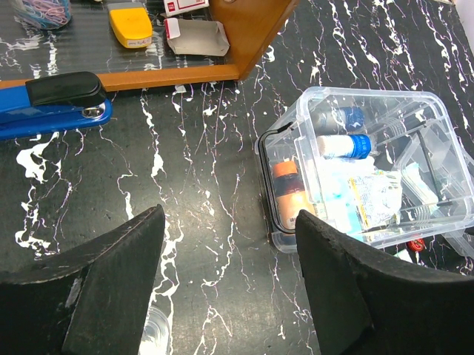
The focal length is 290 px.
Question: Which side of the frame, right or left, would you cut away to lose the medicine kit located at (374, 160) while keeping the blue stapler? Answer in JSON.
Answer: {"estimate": "right"}

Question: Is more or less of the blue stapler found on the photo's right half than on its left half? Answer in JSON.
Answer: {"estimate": "less"}

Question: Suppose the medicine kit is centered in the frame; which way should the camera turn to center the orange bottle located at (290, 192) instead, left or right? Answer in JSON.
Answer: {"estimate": "left"}

